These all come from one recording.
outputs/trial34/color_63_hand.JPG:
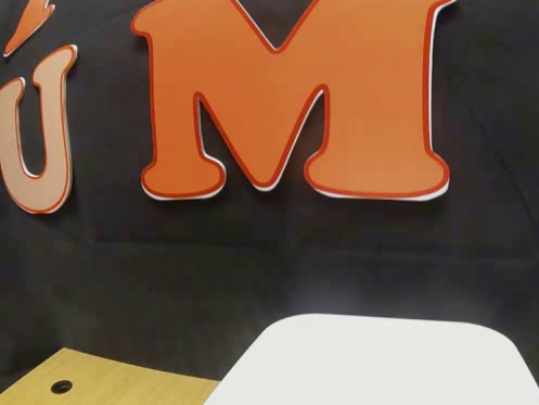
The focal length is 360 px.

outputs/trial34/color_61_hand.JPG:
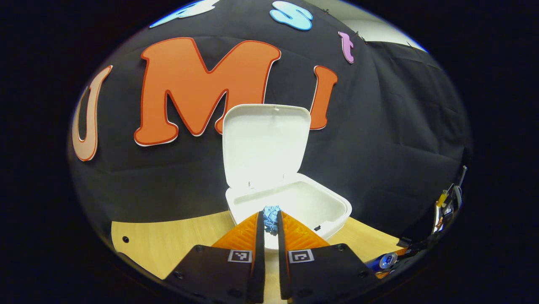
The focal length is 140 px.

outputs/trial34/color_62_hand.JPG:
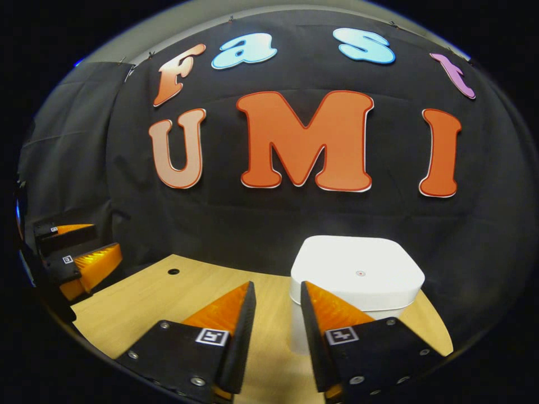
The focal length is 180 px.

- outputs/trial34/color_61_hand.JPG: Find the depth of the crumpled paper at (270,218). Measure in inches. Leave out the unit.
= 5.1
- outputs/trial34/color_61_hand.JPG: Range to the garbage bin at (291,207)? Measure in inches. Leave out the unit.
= 13.9
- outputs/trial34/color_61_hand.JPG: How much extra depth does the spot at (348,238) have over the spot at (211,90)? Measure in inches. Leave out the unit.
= 3.3
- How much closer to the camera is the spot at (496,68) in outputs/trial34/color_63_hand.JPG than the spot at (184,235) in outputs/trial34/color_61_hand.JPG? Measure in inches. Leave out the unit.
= 2.0
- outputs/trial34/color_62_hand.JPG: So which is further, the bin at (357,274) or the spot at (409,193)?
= spot at (409,193)
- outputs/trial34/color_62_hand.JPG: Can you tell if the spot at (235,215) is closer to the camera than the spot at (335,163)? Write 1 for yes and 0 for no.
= 0
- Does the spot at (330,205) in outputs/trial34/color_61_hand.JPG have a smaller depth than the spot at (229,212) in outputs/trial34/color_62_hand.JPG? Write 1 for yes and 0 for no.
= 1
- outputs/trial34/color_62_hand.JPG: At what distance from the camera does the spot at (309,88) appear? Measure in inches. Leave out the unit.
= 14.0
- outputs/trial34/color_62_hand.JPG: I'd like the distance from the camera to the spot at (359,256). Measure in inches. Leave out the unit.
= 10.1
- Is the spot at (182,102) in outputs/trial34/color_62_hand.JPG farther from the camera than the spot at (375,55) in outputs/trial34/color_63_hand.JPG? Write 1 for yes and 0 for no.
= 1
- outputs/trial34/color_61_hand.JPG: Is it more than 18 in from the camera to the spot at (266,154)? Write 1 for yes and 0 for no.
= 0
